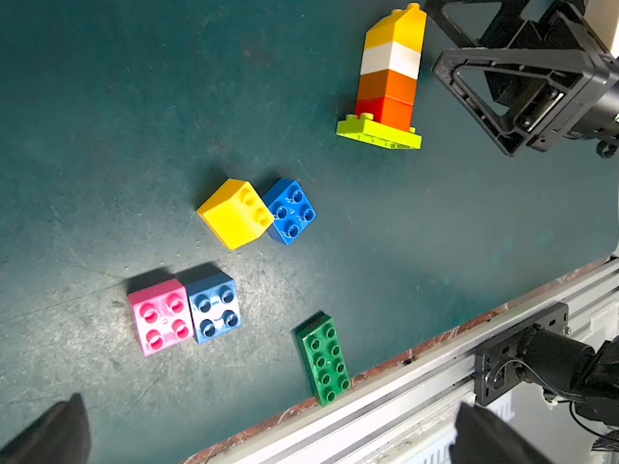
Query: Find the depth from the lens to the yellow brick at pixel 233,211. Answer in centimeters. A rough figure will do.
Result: 24 cm.
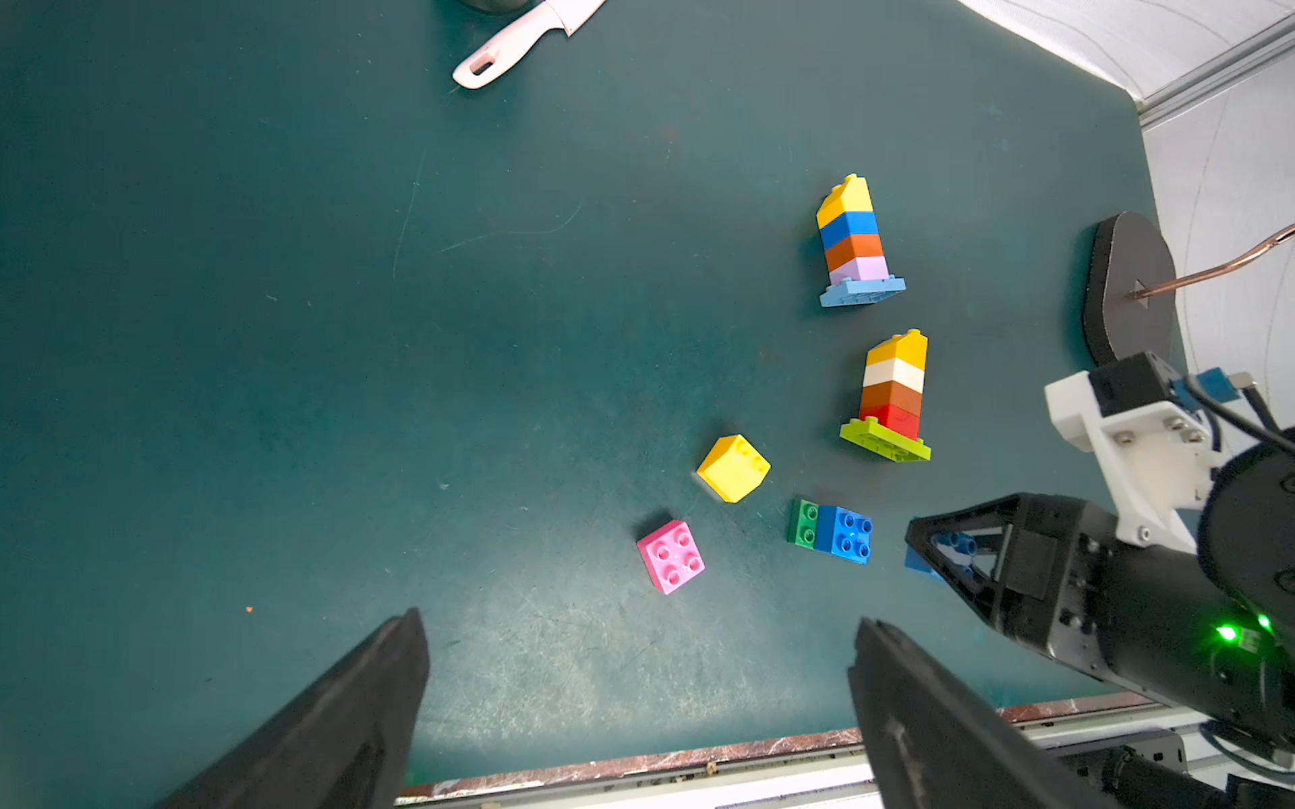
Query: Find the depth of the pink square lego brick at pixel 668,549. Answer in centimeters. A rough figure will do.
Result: 28 cm.
